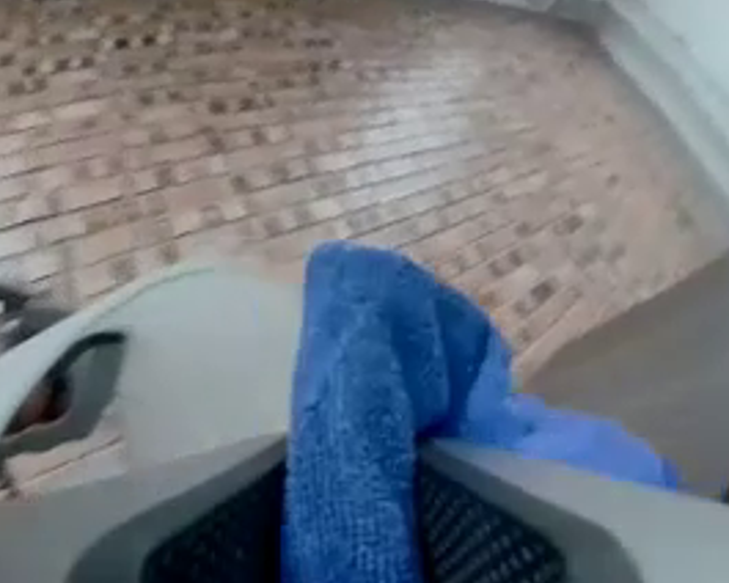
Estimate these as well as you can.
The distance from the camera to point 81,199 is 692 mm.
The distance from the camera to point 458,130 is 1297 mm.
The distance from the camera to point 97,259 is 664 mm.
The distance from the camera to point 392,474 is 97 mm.
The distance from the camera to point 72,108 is 758 mm.
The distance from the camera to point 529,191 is 1312 mm.
